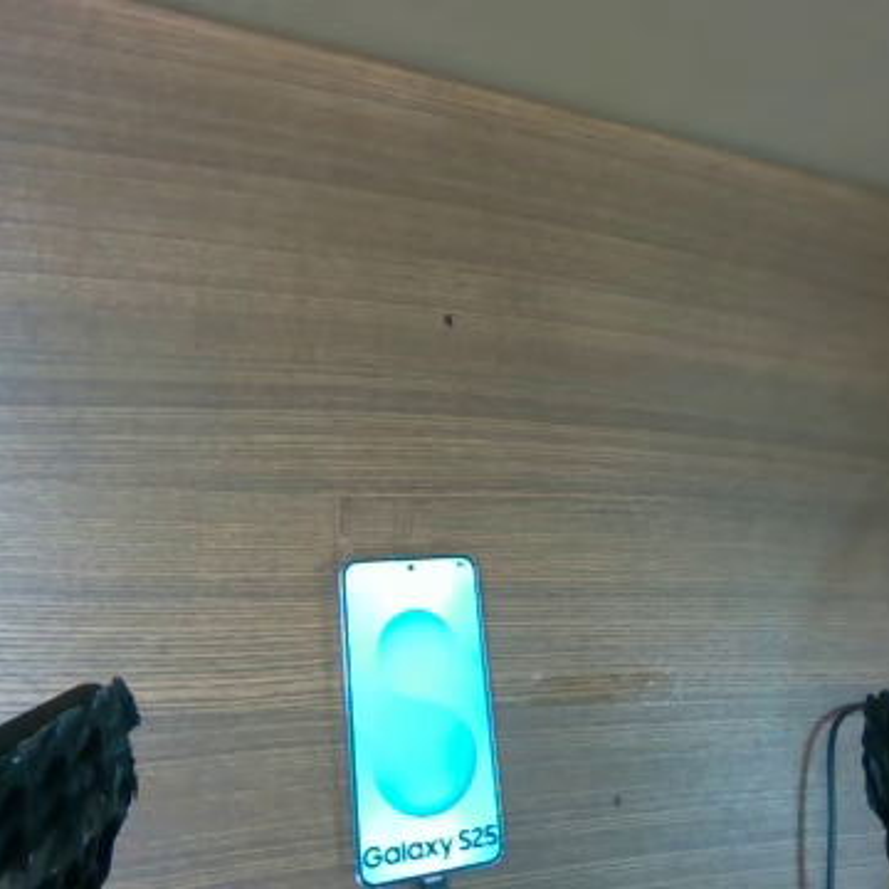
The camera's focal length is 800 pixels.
forward distance from the gripper tips along the tool axis to the phone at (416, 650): 233 millimeters
the phone left/right of gripper: Left
